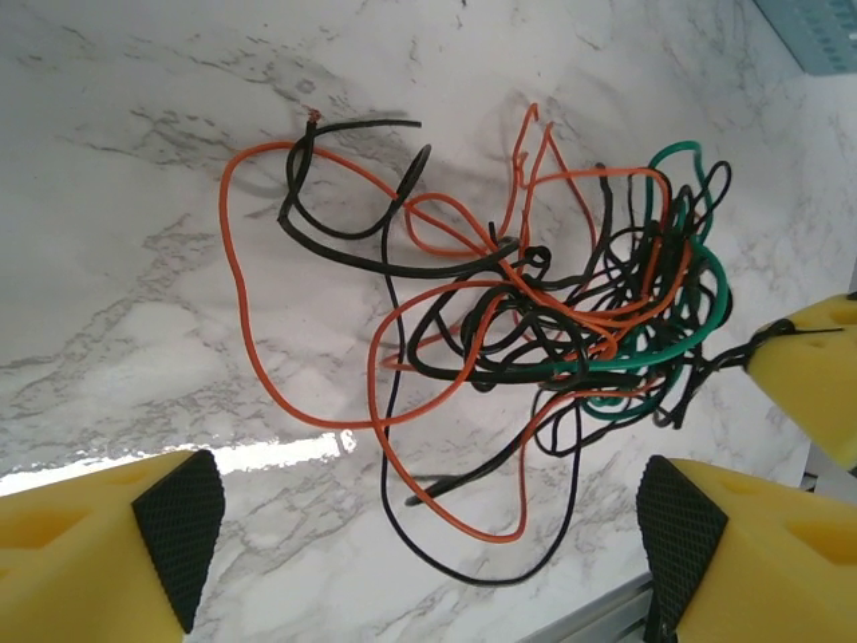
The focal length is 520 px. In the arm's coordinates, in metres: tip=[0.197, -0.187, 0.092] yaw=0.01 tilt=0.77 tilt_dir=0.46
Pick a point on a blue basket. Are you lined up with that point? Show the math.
Blue basket: at (817, 27)
Going straight down, the gripper lands at: (260, 379)
Gap right in the image ≈ 0.350 m
Gap up in the image ≈ 0.161 m
Image right, in the arm's axes = (cos(yaw), sin(yaw)) = (cos(0.01), sin(0.01)) = (1.000, 0.010)
Image up, in the arm's axes = (-sin(yaw), cos(yaw)) = (-0.010, 1.000)
Move = gap right × image right + gap up × image up = 0.350 × (1.000, 0.010) + 0.161 × (-0.010, 1.000) = (0.348, 0.165) m
New position = tip + move = (0.197, -0.187) + (0.348, 0.165) = (0.545, -0.022) m
Length of the move = √(0.348² + 0.165²) = 0.385 m
Lined up (within 0.02 m)? 0.385 ≥ 0.02, so no
